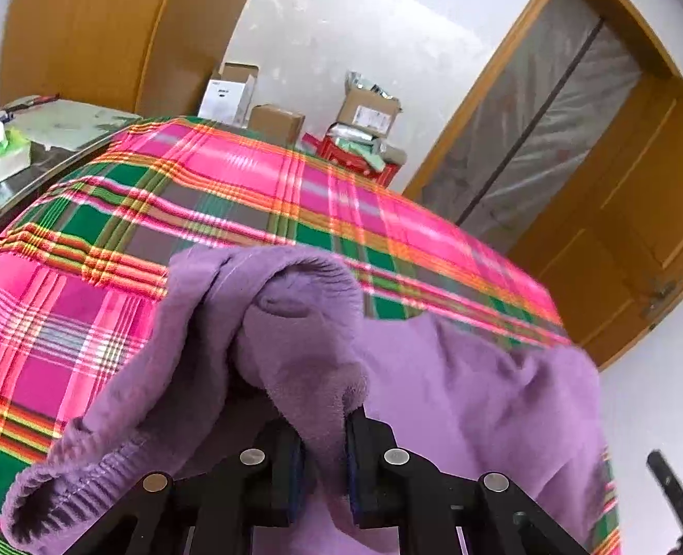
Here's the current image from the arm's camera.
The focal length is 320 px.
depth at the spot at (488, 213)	171.5 cm
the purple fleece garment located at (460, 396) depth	20.8 cm
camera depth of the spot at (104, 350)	15.1 cm
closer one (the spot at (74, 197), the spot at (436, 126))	the spot at (74, 197)
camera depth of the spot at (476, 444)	17.8 cm
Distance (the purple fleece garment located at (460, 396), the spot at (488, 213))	175.8 cm
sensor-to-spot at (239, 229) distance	28.0 cm
